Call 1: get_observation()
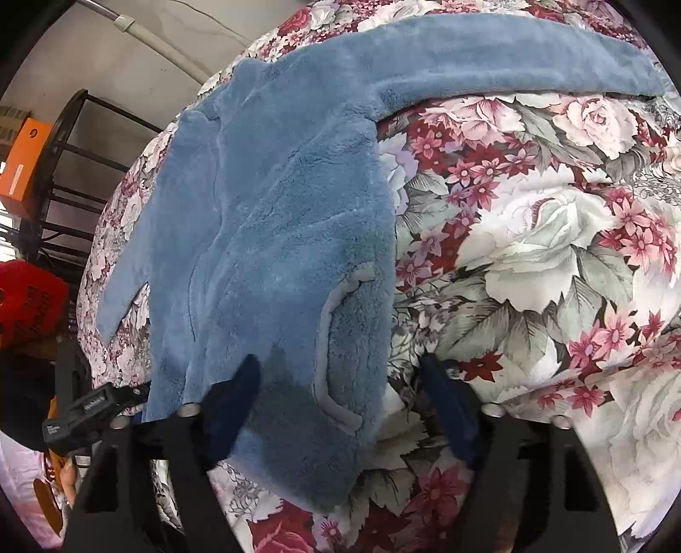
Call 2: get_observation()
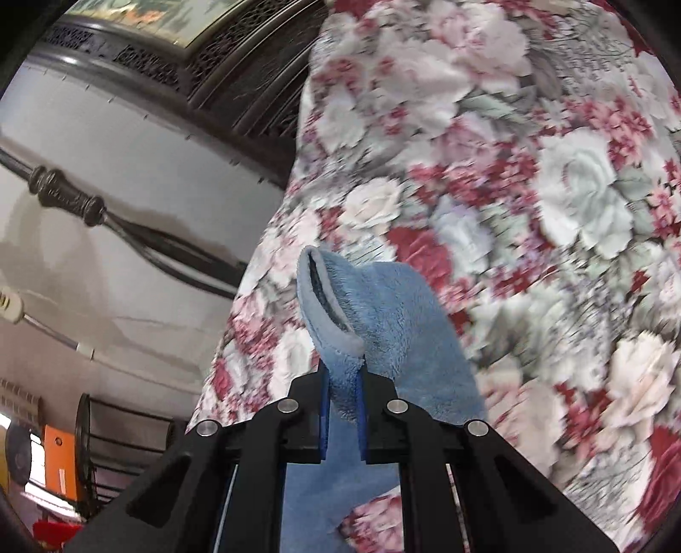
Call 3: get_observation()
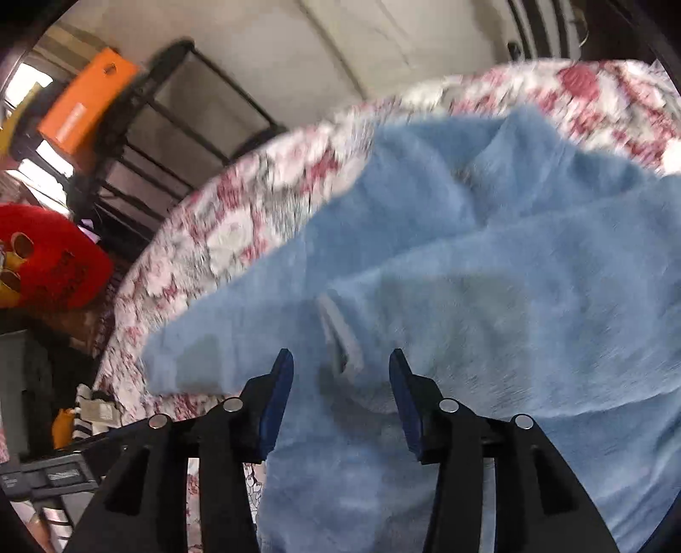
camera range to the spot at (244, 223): 34.6 cm
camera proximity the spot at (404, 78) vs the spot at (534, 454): the spot at (534, 454)
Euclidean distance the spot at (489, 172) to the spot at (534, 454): 18.4 cm
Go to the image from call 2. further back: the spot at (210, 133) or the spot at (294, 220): the spot at (210, 133)
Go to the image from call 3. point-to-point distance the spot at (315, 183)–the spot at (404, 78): 56.9 cm
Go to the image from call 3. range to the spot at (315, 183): 29.4 cm
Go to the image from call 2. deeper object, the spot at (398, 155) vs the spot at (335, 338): the spot at (398, 155)
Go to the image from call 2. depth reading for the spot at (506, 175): 18.7 cm
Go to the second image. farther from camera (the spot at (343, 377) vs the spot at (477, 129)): the spot at (477, 129)
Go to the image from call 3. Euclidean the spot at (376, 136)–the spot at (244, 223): 22.2 cm
